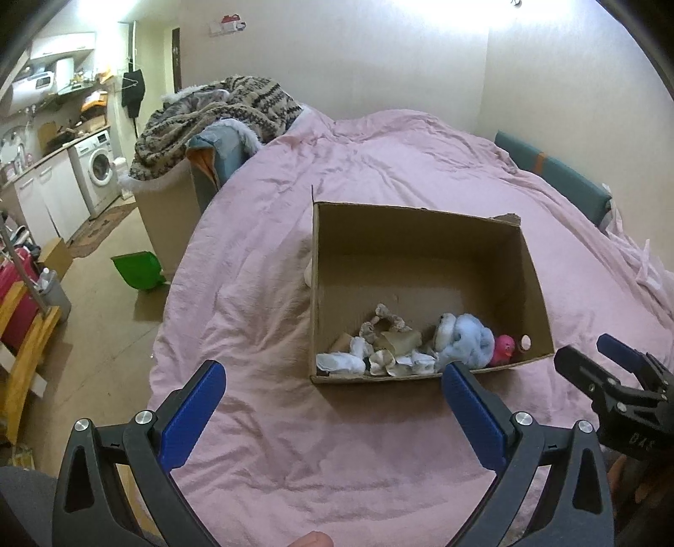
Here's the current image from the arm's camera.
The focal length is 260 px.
* **depth at the surface at x=452, y=261 (millimetres):** 376
* **distance camera to the beige knotted toy (millimetres):** 317
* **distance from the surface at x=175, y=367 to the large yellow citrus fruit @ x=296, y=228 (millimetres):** no large yellow citrus fruit visible
* **pixel of the cardboard box:** x=421, y=253
* **which farther the surface at x=324, y=341 or the surface at x=201, y=122:** surface at x=201, y=122
